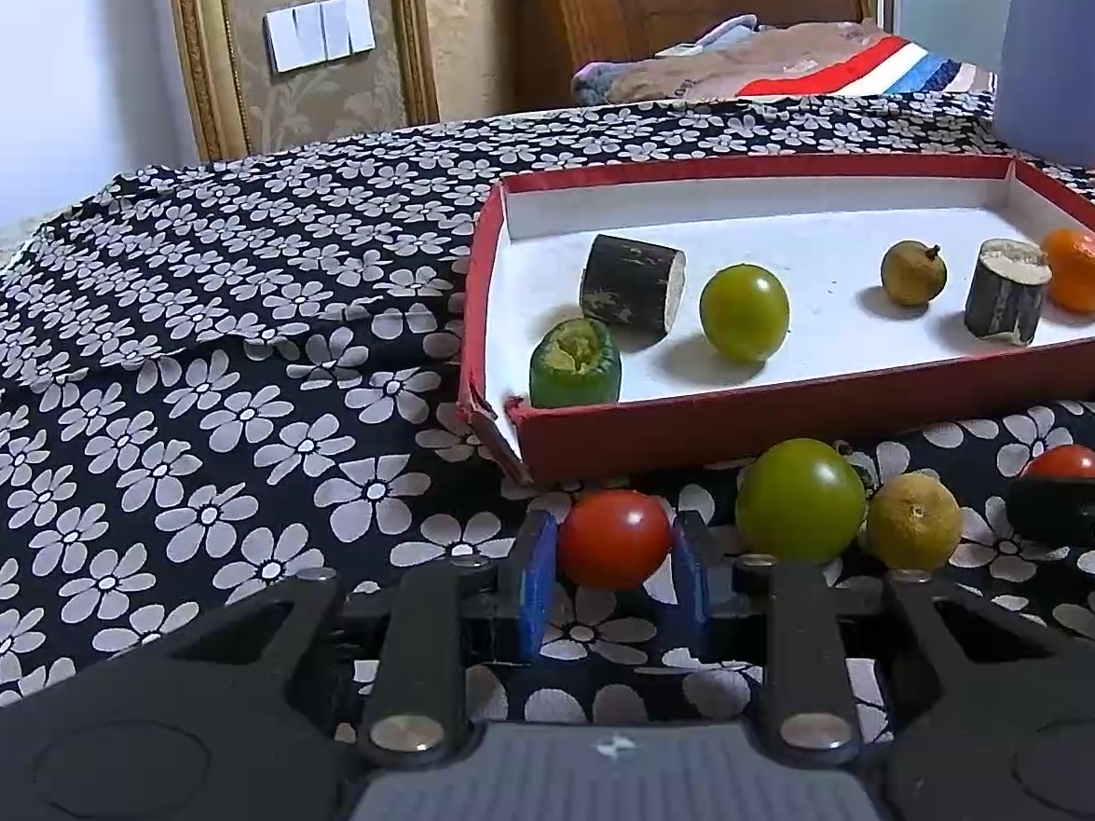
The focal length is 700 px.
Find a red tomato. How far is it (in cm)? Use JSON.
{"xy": [615, 539], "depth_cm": 14.3}
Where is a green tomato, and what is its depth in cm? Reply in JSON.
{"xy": [745, 312], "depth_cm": 24.0}
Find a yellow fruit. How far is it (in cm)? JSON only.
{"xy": [913, 522], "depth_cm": 16.7}
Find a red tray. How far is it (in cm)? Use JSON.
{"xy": [853, 397], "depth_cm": 19.5}
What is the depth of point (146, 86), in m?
0.75
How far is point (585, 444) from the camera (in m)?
0.19
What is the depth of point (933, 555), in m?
0.16
